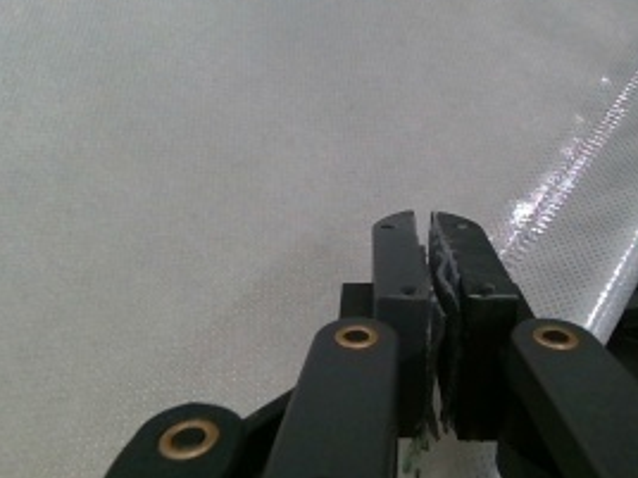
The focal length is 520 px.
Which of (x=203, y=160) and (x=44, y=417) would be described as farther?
(x=203, y=160)

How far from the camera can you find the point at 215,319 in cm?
12.0

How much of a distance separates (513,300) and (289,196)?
74 millimetres

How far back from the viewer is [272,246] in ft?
0.423

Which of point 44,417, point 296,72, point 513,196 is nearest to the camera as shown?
point 44,417

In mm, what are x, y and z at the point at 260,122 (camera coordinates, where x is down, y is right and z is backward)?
(-32, -16, -145)

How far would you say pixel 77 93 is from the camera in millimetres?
148

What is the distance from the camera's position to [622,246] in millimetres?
110

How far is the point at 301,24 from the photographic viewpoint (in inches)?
6.38

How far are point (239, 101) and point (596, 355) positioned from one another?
11.6 centimetres

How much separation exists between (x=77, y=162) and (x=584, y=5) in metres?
0.167

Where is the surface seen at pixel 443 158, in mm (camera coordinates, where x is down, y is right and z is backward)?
(-22, 34, -140)

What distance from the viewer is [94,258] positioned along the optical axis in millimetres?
127

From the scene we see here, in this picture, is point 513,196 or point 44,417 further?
point 513,196

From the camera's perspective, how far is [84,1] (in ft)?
0.538

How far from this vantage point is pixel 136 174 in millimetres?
137

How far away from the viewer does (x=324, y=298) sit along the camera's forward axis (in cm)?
12.2

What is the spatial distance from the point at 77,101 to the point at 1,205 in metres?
0.035

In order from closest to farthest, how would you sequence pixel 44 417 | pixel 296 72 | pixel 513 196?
pixel 44 417 < pixel 513 196 < pixel 296 72

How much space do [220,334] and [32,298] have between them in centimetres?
4.3

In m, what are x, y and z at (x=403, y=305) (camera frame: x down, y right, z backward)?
(0.010, 0.013, -0.076)
